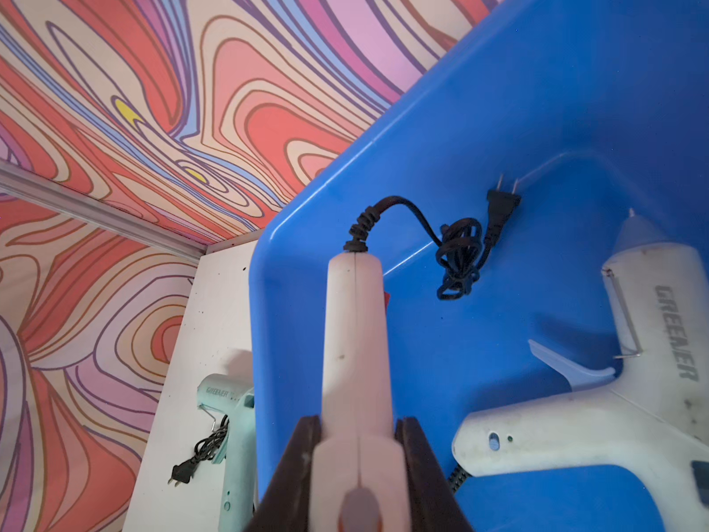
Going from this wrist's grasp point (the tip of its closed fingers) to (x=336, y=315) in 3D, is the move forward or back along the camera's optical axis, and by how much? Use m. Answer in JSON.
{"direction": "forward", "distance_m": 0.020}

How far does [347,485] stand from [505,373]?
7.79 inches

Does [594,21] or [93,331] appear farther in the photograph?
[93,331]

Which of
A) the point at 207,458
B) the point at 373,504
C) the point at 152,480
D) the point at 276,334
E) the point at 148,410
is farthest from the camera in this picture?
the point at 148,410

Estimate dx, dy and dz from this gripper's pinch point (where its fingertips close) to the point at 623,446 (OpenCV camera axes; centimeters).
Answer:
(13.6, 3.7, 5.4)

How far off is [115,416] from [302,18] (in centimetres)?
68.7

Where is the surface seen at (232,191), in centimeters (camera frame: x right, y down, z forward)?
(-19.3, -11.0, 48.1)

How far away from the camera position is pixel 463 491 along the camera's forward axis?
0.066 metres

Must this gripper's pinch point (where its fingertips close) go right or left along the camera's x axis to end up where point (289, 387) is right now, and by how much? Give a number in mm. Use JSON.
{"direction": "left", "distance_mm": 52}

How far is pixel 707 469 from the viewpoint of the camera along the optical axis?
0.128 m

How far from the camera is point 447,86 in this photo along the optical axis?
20.6cm

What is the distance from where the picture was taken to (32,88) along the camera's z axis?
346mm

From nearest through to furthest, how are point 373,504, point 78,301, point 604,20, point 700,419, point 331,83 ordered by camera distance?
point 373,504, point 700,419, point 604,20, point 331,83, point 78,301

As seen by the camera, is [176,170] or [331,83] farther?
[176,170]

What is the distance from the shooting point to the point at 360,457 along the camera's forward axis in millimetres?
75

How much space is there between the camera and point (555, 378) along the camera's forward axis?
20.6cm

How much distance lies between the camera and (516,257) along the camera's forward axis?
9.77 inches

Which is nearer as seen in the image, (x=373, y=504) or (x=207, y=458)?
(x=373, y=504)

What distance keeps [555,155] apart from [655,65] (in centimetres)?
9.8

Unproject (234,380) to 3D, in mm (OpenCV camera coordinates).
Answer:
(-154, 138, 390)

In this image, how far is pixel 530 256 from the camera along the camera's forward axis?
0.241m

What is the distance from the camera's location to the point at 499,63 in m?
0.199

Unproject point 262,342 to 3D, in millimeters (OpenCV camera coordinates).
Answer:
(-70, 55, 232)

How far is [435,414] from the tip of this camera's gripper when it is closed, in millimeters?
179

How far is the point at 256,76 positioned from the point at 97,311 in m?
0.533

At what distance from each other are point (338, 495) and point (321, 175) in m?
0.217

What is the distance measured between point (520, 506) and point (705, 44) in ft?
0.832
